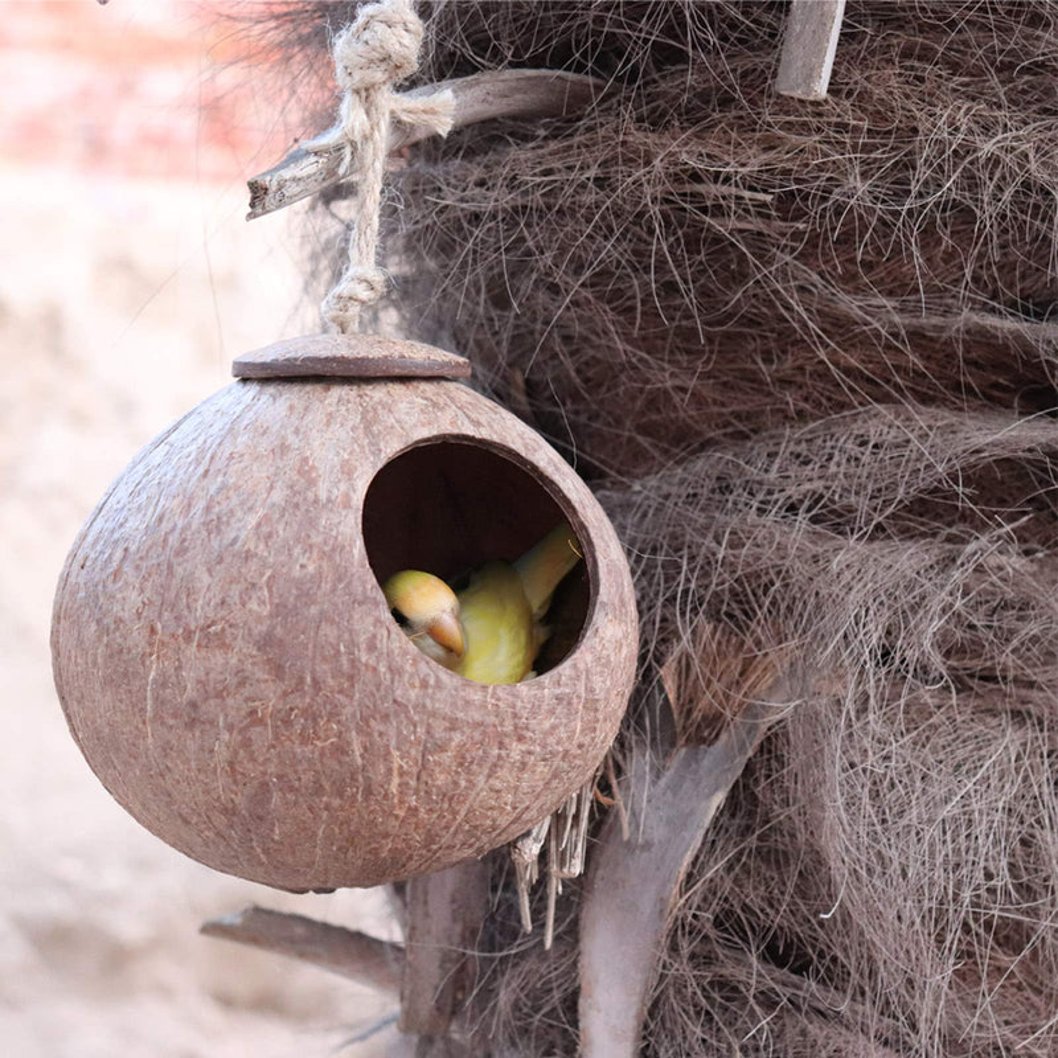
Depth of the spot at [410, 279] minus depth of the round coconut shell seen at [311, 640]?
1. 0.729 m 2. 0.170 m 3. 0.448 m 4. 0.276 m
2
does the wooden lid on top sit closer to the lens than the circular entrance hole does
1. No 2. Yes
2
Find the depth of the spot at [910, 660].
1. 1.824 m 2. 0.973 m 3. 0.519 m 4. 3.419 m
3
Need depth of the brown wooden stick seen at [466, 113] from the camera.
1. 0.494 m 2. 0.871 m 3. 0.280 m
1
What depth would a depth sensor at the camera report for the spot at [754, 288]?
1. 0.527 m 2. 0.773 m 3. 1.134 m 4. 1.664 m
1
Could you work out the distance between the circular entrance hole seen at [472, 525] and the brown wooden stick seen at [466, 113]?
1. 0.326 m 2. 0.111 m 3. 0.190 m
2
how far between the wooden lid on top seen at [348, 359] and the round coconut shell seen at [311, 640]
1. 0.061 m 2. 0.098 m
1
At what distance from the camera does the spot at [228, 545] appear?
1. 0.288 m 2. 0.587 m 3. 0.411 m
3
